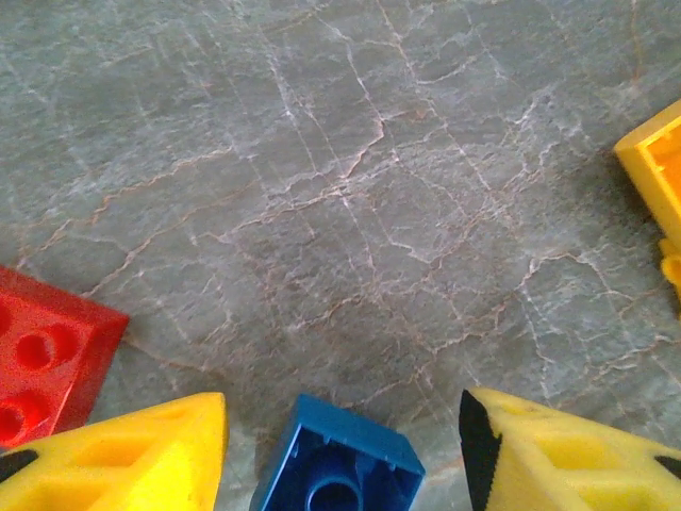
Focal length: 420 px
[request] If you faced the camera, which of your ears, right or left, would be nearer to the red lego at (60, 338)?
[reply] right
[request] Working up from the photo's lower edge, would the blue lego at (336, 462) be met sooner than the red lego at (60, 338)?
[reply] yes
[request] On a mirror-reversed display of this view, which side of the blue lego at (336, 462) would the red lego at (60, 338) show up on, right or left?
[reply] right
